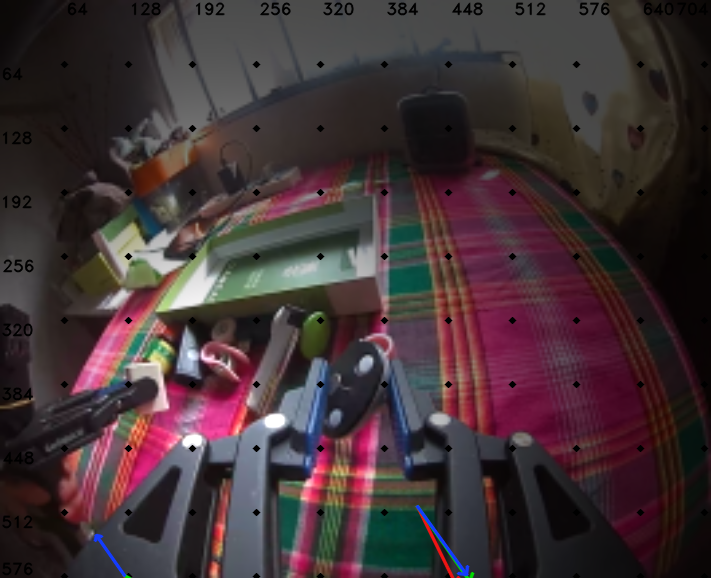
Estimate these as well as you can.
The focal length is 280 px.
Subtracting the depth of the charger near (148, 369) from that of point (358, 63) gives 310 mm.
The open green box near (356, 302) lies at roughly 214 mm from the camera.
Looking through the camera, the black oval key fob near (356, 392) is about 105 mm away.
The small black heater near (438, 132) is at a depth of 360 mm.
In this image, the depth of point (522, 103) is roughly 409 mm.
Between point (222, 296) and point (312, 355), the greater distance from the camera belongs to point (222, 296).
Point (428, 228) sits 286 mm from the camera.
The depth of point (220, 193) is 741 mm.
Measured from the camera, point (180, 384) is 192 mm away.
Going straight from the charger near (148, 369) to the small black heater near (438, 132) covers 462 mm.
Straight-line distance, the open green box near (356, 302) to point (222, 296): 171 mm.
